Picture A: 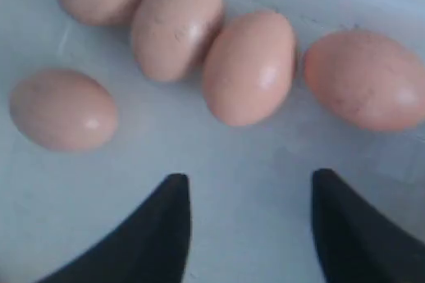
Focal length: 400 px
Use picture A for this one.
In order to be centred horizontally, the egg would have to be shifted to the right.
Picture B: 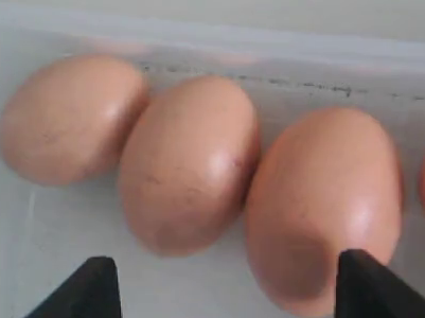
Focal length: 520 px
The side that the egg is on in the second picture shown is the right.
